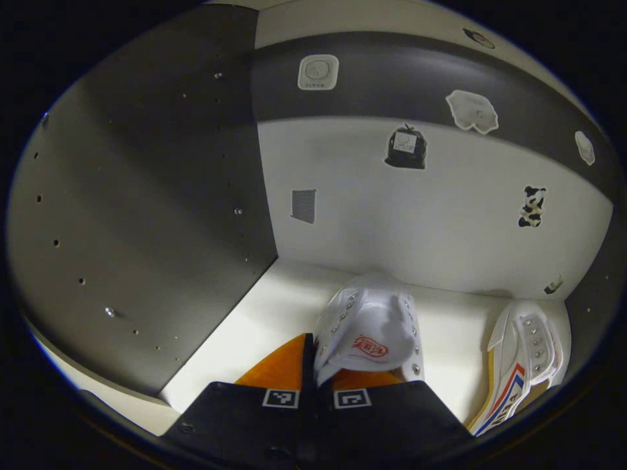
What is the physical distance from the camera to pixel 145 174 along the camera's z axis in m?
0.10

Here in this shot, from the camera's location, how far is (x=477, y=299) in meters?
0.20

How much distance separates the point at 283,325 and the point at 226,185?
0.573 feet

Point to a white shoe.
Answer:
(369, 329)

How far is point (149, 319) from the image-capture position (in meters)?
0.11

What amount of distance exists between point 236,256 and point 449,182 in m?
0.22

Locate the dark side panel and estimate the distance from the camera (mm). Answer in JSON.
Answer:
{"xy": [147, 209], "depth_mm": 106}

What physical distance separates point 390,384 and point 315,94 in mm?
230

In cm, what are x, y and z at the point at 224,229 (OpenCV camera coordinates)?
(-8.5, -0.6, 18.7)

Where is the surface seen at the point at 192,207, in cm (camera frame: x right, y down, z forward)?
(-9.6, -2.5, 14.6)

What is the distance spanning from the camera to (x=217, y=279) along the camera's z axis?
0.619 feet

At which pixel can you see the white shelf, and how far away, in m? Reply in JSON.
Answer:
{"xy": [284, 300], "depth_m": 0.239}

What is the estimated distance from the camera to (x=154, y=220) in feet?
0.37

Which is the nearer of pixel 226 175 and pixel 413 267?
pixel 226 175

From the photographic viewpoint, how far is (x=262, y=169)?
215mm

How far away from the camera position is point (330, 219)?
22.1 centimetres

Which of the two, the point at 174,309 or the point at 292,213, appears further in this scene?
the point at 292,213

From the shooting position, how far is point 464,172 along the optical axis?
0.447 ft

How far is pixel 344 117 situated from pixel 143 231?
0.18 metres
